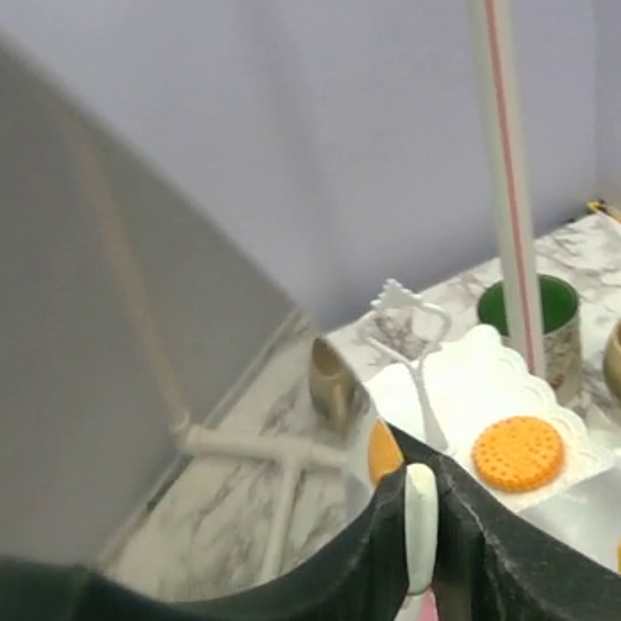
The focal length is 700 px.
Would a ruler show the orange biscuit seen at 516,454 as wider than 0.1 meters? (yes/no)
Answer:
No
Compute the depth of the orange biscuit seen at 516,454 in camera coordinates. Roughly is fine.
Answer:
Close to 0.38 meters.
